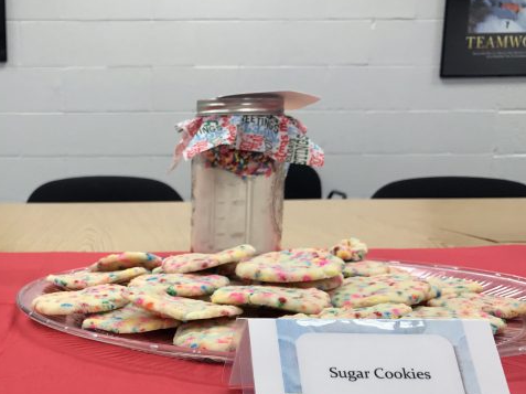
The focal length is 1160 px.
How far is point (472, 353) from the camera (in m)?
0.635
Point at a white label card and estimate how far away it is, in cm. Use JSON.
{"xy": [376, 392], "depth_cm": 62.0}
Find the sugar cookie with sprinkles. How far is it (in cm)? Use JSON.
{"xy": [274, 298], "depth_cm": 74.7}
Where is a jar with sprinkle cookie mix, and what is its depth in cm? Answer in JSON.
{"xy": [243, 167], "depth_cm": 97.7}
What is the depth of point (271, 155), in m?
0.970
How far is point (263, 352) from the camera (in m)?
0.638
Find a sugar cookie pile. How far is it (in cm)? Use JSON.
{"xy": [257, 295], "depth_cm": 75.0}
